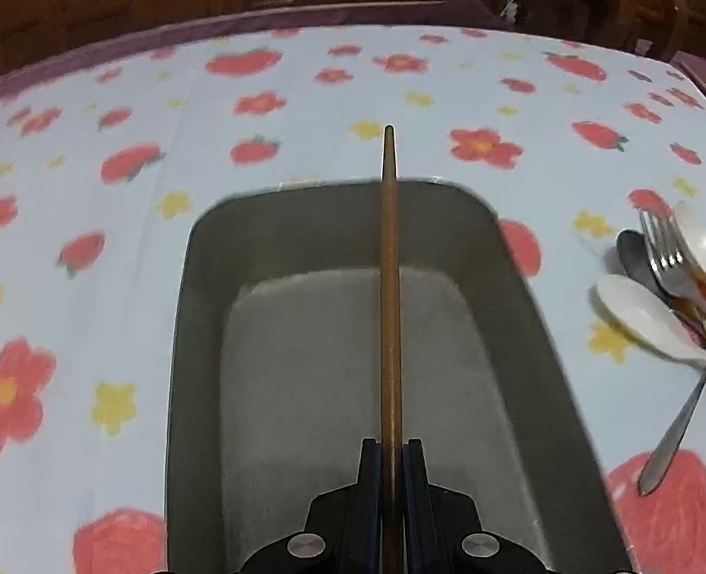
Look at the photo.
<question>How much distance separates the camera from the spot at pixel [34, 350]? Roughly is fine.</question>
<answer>around 21 centimetres</answer>
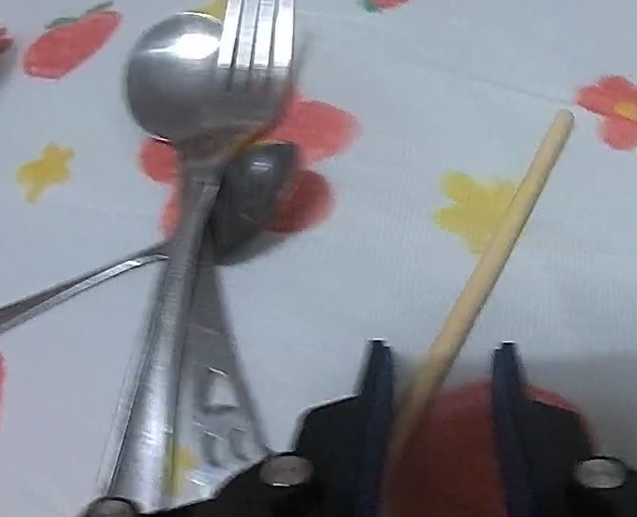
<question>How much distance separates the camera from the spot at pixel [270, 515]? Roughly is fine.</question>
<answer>around 7 centimetres</answer>
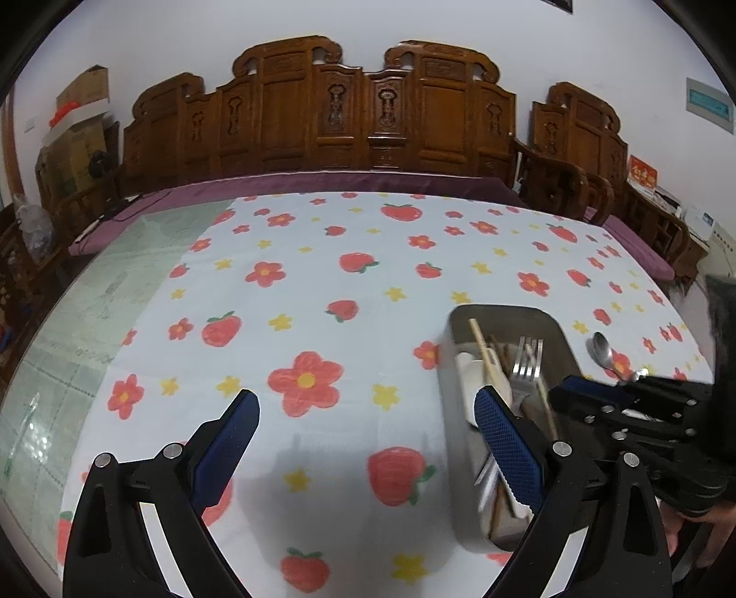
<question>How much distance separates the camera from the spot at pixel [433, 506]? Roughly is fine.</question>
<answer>around 17 centimetres</answer>
